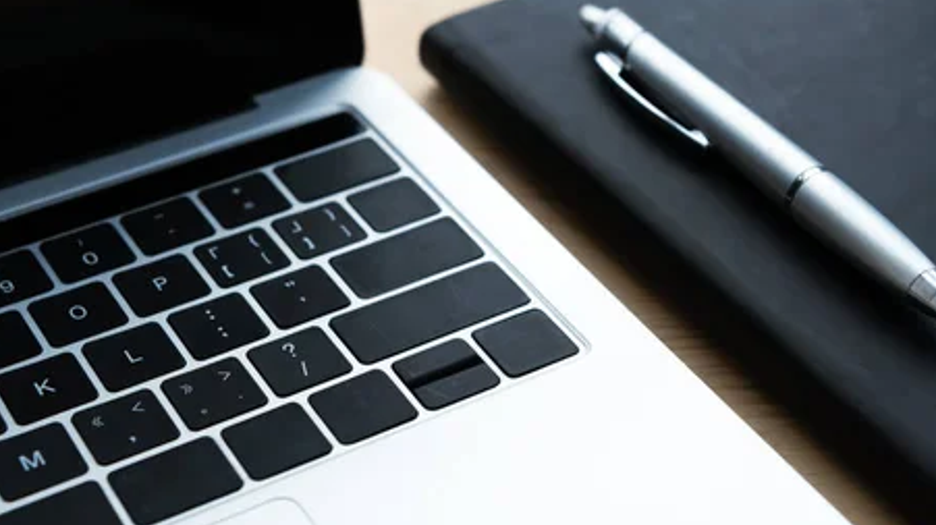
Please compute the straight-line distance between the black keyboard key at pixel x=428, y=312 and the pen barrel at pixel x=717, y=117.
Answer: 9.1 cm
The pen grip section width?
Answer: 1.2 cm
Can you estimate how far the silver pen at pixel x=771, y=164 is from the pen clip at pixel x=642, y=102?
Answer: 4.4 cm
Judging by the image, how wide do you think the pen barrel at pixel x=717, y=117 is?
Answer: 1.1 cm
